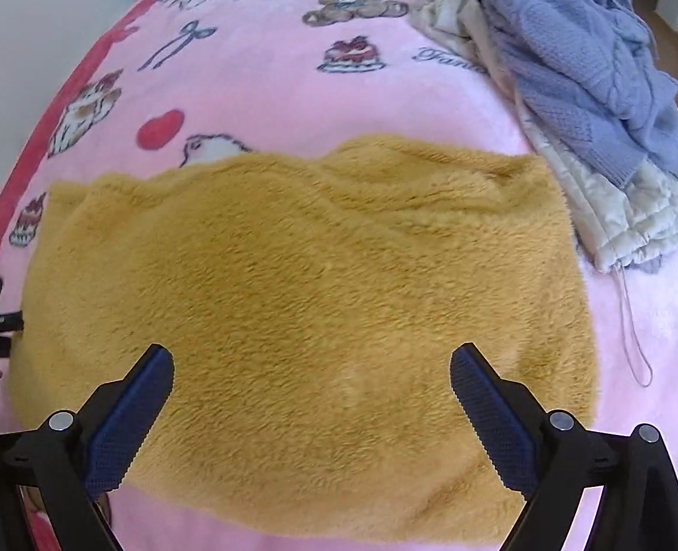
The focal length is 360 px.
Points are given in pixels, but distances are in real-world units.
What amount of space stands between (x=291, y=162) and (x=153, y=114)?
43.6cm

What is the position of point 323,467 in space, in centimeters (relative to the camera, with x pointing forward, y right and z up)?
(16.2, -0.6, -9.6)

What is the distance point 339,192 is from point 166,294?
0.118 metres

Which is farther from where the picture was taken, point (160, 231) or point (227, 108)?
point (227, 108)

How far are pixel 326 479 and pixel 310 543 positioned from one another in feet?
0.419

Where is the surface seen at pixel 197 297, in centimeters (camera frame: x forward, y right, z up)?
(18.3, -7.5, -1.2)

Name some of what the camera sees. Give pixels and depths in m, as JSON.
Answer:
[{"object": "lilac knit sweater", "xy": [588, 51], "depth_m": 0.259}, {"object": "yellow fleece garment", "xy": [308, 302], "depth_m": 0.176}, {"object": "pink blanket", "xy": [256, 74], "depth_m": 0.484}]

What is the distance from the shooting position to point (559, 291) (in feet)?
0.650

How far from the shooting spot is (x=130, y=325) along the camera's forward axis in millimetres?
184

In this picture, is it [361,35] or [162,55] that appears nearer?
[361,35]

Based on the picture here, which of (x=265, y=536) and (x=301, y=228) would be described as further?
(x=265, y=536)

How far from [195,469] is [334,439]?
7.9 cm

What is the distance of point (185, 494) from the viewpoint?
0.556 feet

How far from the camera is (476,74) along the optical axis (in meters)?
0.414

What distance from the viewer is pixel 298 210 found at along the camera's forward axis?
0.197 meters

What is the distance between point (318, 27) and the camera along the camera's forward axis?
51.7 centimetres

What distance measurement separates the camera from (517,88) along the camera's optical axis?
348 mm

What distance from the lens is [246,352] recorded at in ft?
0.562
